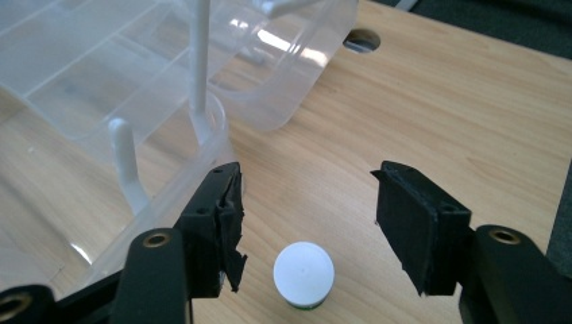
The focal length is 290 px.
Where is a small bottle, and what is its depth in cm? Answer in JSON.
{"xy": [304, 276], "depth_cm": 18.9}
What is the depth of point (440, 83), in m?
0.34
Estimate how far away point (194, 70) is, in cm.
16.6
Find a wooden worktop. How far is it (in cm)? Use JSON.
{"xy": [432, 101], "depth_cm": 32.4}
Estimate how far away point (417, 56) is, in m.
0.36
